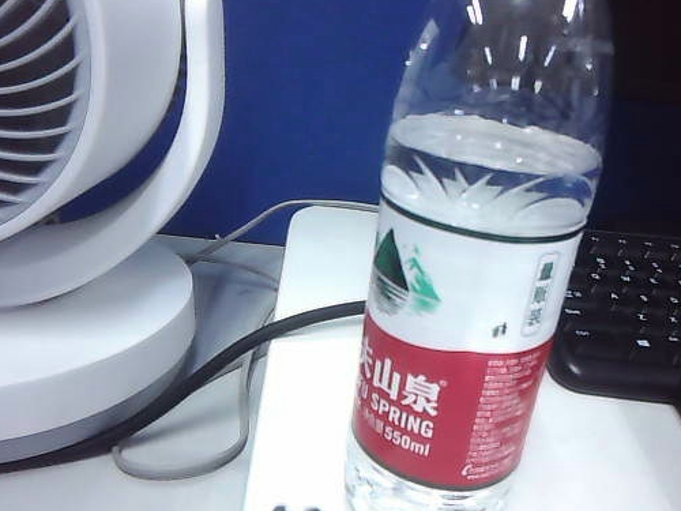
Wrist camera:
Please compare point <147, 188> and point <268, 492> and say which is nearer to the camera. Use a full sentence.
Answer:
In this photo, of point <147, 188> and point <268, 492>, the one closer to the camera is point <268, 492>.
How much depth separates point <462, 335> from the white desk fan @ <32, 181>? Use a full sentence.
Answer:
Seen from the camera, the white desk fan @ <32, 181> lies further off than point <462, 335> by about 3.7 in.
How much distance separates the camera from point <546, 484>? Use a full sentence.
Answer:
The camera is separated from point <546, 484> by 10.0 in.
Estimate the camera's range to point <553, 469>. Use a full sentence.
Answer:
The camera depth at point <553, 469> is 10.4 in.
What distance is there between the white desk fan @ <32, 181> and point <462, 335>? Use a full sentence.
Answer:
The 3D distance between the white desk fan @ <32, 181> and point <462, 335> comes to 7.8 in.
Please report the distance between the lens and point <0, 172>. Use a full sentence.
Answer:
Point <0, 172> sits 10.7 in from the camera.
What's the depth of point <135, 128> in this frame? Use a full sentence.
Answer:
From the viewpoint of this photo, point <135, 128> is 11.5 in away.
